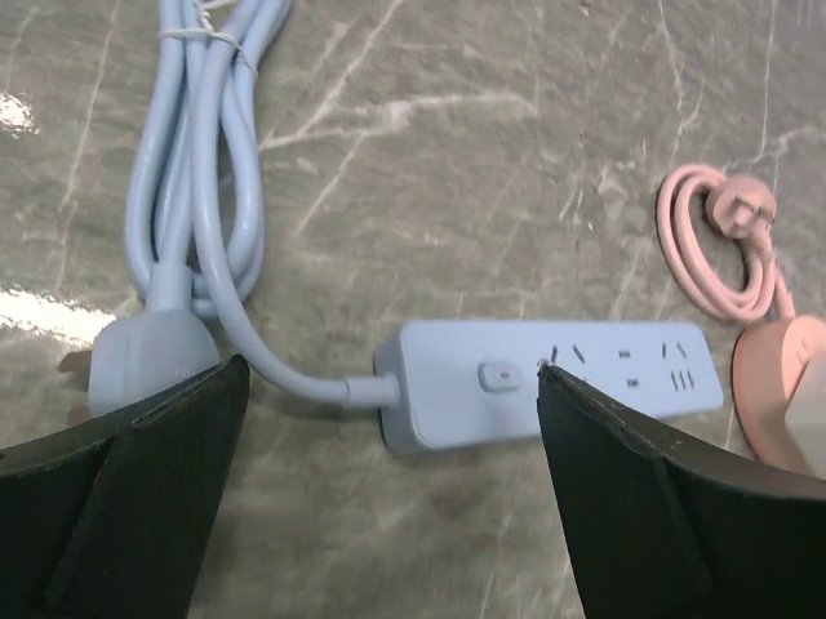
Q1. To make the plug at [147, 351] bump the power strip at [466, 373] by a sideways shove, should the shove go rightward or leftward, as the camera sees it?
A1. rightward

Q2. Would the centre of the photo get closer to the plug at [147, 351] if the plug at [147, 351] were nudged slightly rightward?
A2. yes

